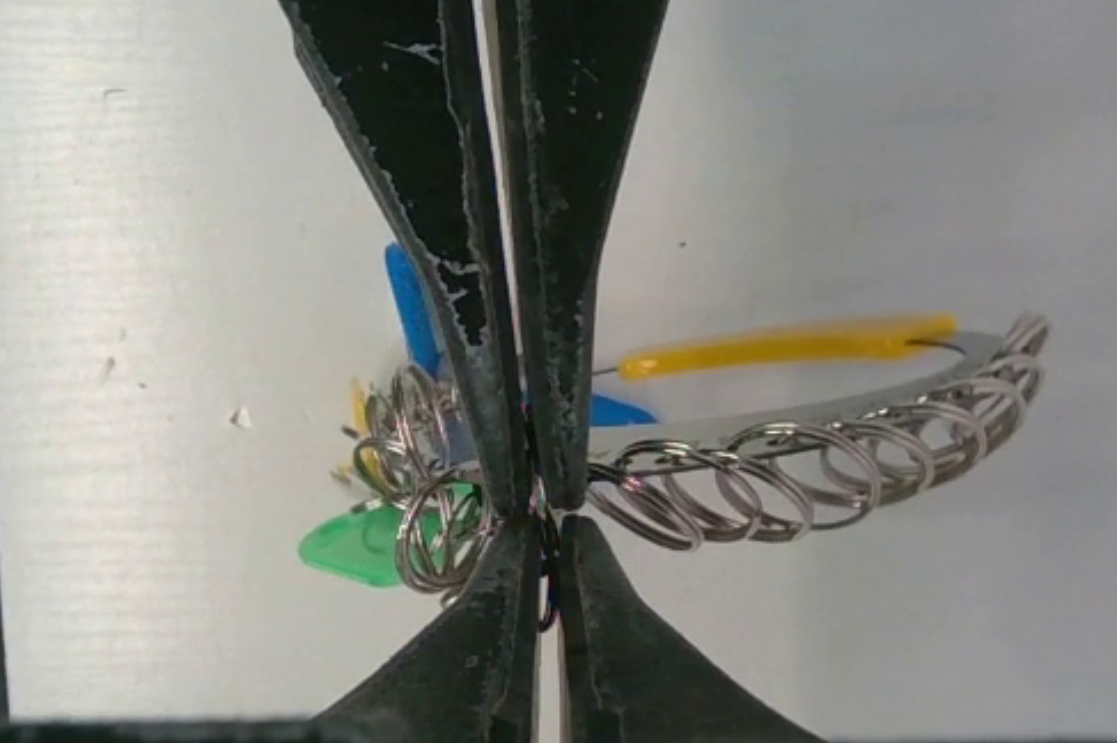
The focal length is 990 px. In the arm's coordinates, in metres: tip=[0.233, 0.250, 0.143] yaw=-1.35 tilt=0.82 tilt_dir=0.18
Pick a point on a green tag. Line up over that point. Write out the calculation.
Green tag: pixel (352, 542)
Spot straight below the gripper: (532, 443)
Error right in the image ≈ -0.052 m
Error up in the image ≈ -0.028 m
Image right, in the arm's axes = (cos(yaw), sin(yaw)) = (cos(-1.35), sin(-1.35)) = (0.219, -0.976)
Image up, in the arm's axes = (-sin(yaw), cos(yaw)) = (0.976, 0.219)
Move = error right * image right + error up * image up = -0.052 * (0.219, -0.976) + (-0.028) * (0.976, 0.219) = (-0.039, 0.045) m
New position = tip + move = (0.233, 0.250) + (-0.039, 0.045) = (0.194, 0.295) m
Length of the move = sqrt((-0.039)^2 + 0.045^2) = 0.060 m
Lined up before the move (within 0.02 m)? 0.060 >= 0.02, so no
